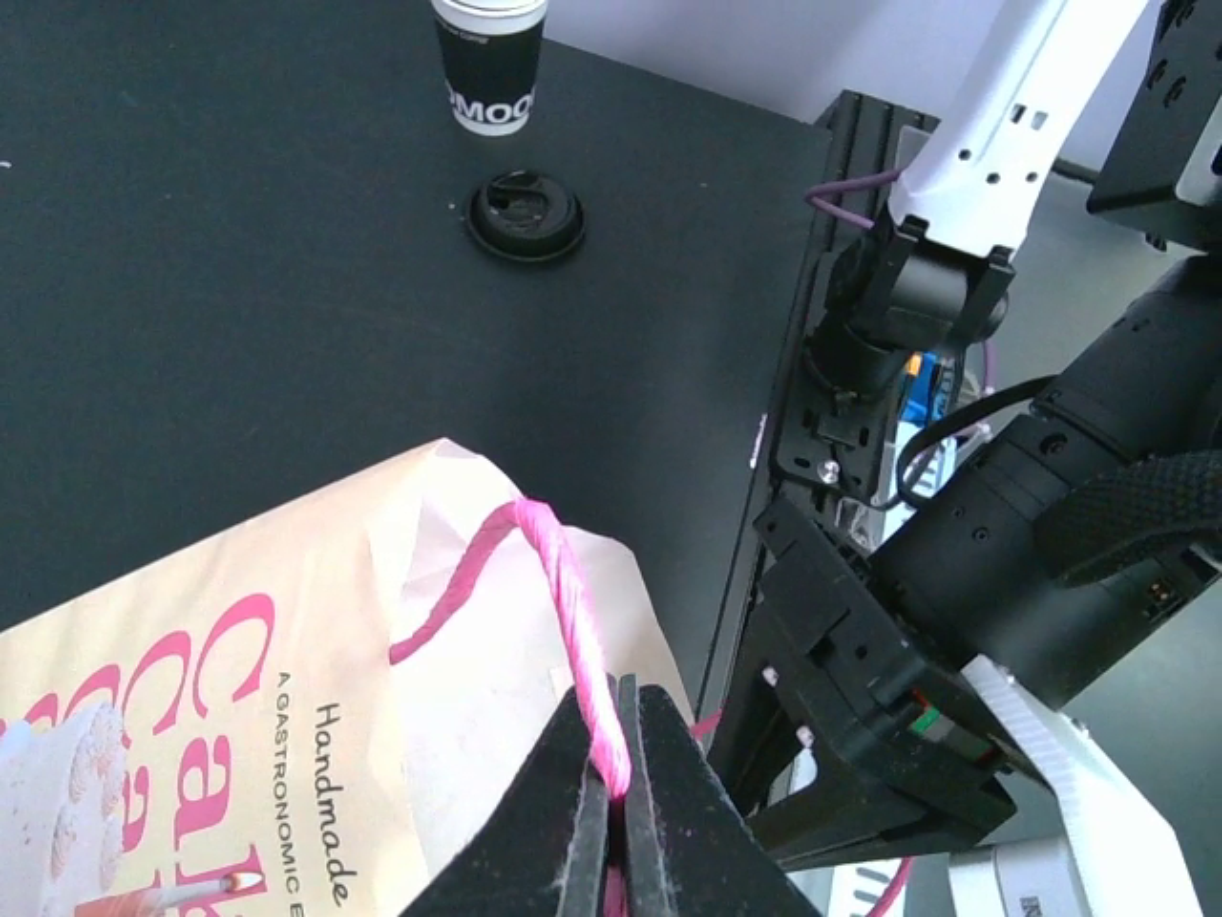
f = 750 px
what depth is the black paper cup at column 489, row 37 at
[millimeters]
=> 517 mm
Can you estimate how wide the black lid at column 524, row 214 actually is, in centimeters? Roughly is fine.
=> 8 cm
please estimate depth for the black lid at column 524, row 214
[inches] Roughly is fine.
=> 21 in
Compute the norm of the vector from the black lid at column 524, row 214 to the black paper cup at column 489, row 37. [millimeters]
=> 122 mm
